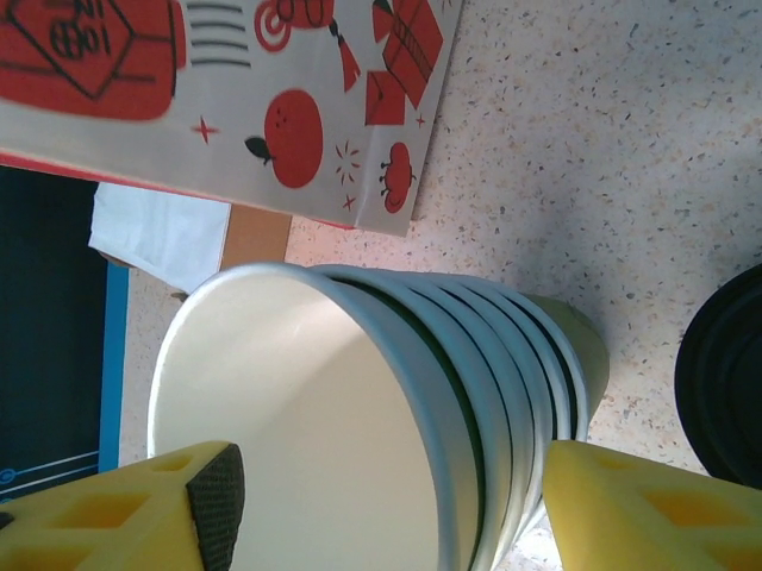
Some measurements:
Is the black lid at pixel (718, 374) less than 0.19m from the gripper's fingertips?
Yes.

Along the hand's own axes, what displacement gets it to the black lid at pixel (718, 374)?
Right: 0.114m, down: 0.024m, forward: 0.062m.

